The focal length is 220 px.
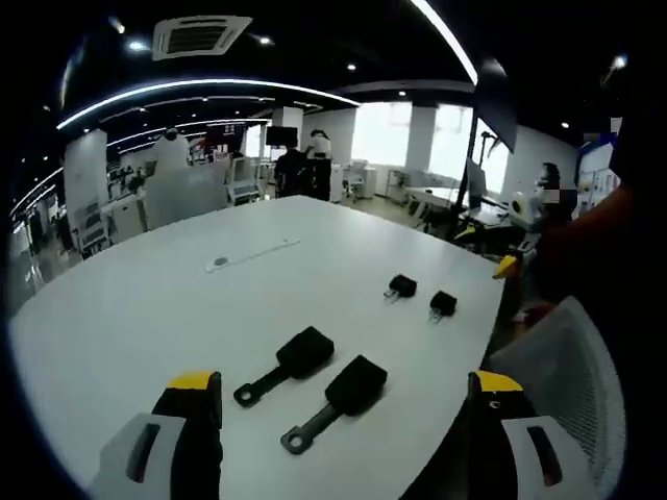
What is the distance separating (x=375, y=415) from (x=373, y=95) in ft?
19.286

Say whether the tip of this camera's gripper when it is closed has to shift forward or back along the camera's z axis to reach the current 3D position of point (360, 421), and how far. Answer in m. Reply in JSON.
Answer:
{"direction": "forward", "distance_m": 0.103}

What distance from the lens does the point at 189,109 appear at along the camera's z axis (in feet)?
12.454

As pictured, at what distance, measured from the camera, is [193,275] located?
430 millimetres

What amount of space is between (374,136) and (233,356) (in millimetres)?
5539

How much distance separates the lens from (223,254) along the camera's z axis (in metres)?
0.522

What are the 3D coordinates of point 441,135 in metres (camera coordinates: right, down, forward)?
(2.021, -2.736, 3.702)

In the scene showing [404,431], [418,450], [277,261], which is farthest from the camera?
[277,261]

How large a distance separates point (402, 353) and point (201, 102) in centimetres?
688.7

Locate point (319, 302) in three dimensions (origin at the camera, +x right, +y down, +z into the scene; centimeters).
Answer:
(-4.5, 6.5, 40.1)

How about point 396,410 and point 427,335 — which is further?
point 427,335

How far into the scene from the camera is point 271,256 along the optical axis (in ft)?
1.732

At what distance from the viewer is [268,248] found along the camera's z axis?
22.16 inches

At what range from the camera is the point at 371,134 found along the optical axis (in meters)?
4.685

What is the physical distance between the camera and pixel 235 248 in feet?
1.821

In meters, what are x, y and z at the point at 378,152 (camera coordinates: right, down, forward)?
(0.827, -2.740, 4.744)

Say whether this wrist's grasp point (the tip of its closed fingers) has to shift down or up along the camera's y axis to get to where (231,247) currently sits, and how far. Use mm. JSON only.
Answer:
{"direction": "up", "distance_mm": 114}

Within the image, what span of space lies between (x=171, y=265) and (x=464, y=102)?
507.2 cm

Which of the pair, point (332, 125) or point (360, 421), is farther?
point (332, 125)

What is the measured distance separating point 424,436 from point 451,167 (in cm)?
475.1

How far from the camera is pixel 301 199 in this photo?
39.91 inches

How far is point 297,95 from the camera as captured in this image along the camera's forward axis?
14.396ft

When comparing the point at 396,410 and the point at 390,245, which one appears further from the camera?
the point at 390,245

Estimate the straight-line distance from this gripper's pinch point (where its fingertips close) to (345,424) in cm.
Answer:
15.9

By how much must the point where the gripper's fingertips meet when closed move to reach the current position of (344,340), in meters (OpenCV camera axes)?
(-0.003, 0.054, 0.215)

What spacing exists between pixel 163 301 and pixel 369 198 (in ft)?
14.031

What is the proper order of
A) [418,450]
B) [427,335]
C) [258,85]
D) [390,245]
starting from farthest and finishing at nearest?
[258,85], [390,245], [427,335], [418,450]
